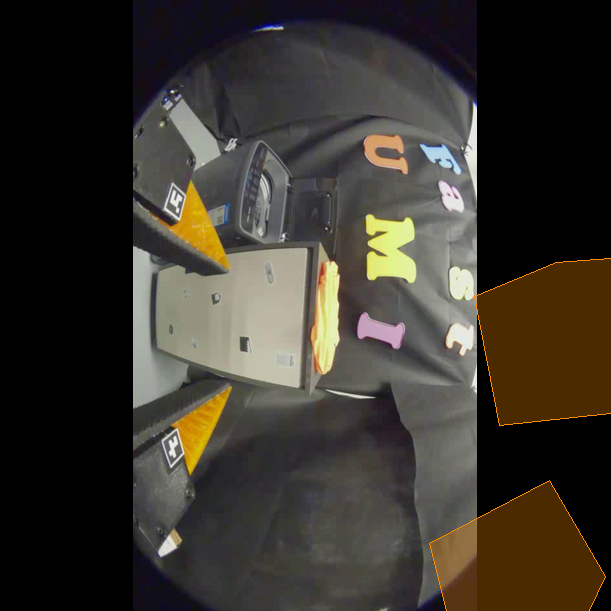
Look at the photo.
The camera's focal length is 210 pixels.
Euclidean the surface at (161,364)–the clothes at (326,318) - 95.6 centimeters.
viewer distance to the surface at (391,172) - 93.4 centimeters.
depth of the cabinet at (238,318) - 50.3 centimeters.
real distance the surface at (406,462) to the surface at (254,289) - 77.5 centimeters.
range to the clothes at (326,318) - 50.9 centimeters.
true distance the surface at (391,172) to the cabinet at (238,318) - 121.8 centimeters.
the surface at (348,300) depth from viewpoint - 107.8 centimeters.
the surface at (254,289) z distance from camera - 48.6 centimeters.
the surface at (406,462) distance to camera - 46.6 centimeters.
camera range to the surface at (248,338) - 49.7 centimeters.
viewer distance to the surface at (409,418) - 62.1 centimeters.
